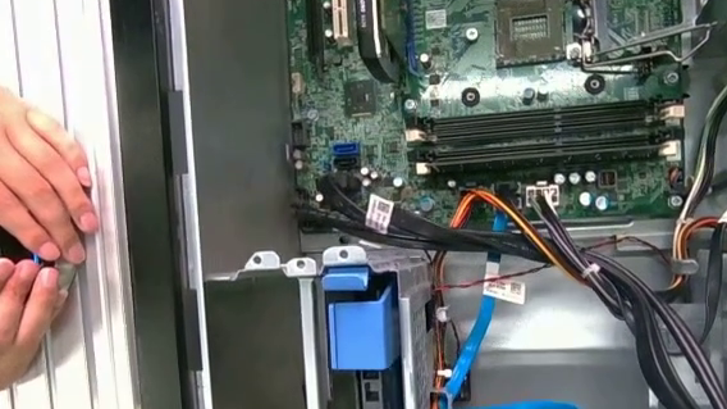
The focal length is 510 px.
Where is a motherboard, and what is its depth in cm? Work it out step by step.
Pixel: (521, 78)
Edges: (292, 90), (684, 90)
Size in pixels = 684 − 292 = 392 px
Actual size ≈ 24.4 cm
Distance from the camera = focal length × actual size ÷ size in pixels = 510 × 24.4 ÷ 392 = 31.7 cm
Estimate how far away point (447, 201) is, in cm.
32.5
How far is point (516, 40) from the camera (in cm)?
31.3
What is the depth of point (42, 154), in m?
0.384
